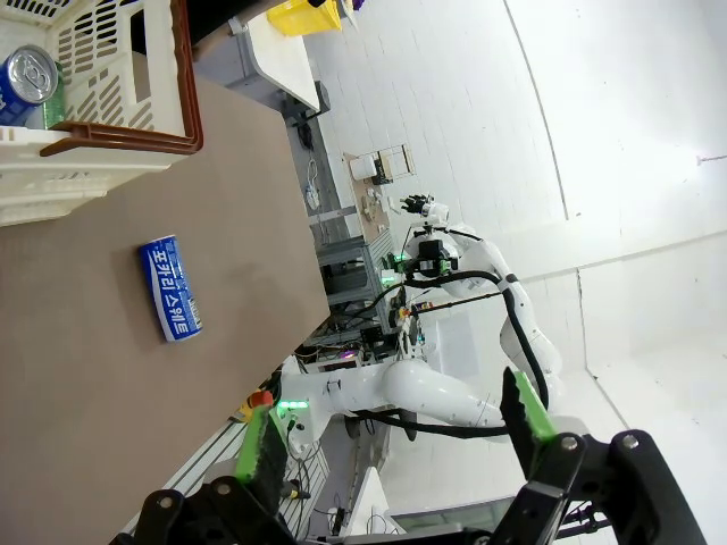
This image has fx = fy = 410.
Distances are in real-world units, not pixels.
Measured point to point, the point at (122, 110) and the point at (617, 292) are 4.9 m apart.
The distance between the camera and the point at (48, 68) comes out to 0.2 m.
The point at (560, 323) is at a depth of 4.4 m.
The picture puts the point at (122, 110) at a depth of 0.3 m.
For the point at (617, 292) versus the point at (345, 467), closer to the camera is the point at (345, 467).
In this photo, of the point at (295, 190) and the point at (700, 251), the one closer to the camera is the point at (295, 190).
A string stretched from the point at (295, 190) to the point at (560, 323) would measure 4.2 m.
